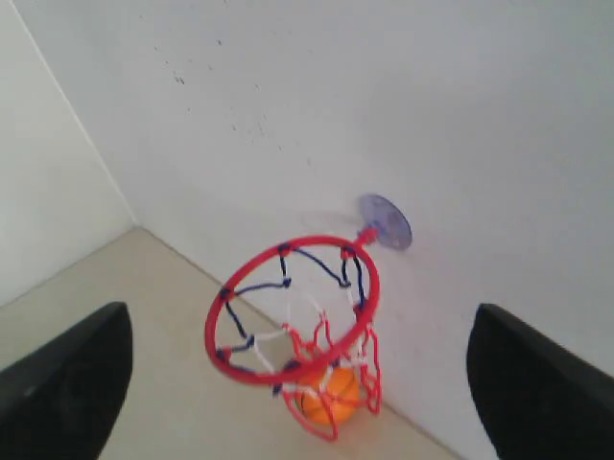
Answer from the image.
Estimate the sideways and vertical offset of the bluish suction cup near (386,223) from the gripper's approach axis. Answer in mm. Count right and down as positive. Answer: 49, 31
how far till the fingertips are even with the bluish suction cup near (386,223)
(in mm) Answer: 153
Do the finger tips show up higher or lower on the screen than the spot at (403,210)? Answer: lower
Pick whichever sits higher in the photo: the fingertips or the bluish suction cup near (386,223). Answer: the bluish suction cup near (386,223)
